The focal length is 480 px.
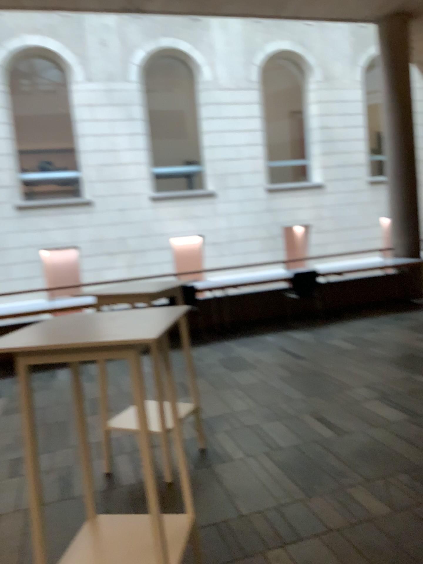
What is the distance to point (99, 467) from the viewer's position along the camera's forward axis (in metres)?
3.07

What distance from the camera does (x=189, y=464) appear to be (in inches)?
120

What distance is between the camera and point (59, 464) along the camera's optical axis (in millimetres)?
3211

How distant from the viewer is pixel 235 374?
15.9 ft

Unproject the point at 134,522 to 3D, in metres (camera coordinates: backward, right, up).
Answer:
(-2.00, -0.33, -1.01)

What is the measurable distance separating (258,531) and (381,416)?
1.56 metres

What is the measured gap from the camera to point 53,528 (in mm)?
2469

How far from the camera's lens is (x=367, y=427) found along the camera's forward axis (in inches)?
131

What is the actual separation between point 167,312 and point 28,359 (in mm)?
513

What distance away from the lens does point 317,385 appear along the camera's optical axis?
427 centimetres

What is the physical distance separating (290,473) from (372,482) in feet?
1.51

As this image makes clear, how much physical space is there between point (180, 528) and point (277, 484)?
0.95 meters

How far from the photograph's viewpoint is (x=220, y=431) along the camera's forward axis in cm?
349

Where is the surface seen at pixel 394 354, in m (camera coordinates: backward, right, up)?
(-4.94, 1.89, -0.77)

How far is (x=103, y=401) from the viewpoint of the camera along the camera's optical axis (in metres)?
2.47

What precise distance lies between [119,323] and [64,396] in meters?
3.09

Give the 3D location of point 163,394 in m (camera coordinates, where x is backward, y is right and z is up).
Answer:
(-1.97, -0.20, -0.47)
